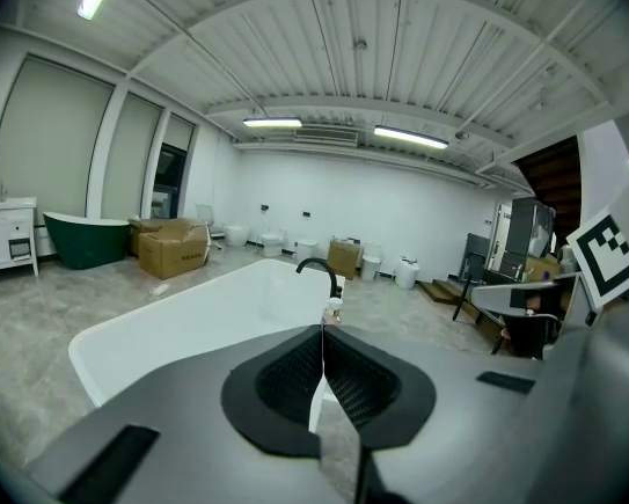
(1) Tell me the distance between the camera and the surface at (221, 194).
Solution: 13.4 ft
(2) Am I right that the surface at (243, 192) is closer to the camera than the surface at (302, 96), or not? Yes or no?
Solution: no
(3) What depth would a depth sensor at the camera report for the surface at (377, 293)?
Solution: 9.1 ft
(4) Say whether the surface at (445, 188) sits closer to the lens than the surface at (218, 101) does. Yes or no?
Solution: no
